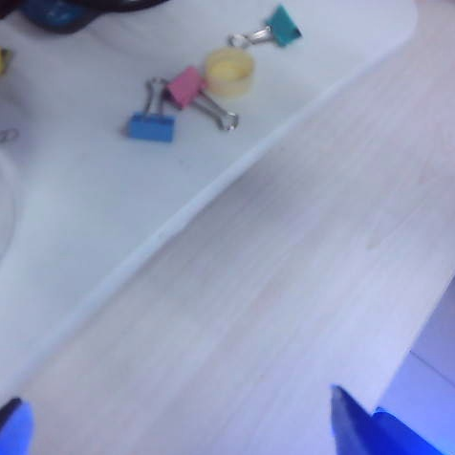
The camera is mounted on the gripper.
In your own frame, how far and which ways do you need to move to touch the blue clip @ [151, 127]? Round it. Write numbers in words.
Left by three centimetres, up by one centimetre, forward by nineteen centimetres

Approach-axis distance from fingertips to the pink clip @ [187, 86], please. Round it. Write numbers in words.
Twenty-two centimetres

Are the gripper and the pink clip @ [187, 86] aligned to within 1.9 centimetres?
No

